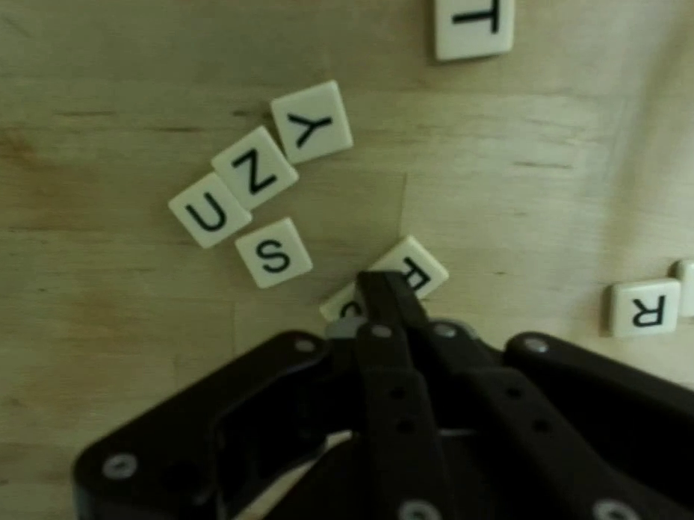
Prompt: Let's figure out how wide the tile seen at 309,115 is. I need it in metres. Number only.
Response: 0.019

Prompt: The tile seen at 309,115 is how far from the camera in metres? Number only.
Response: 0.149

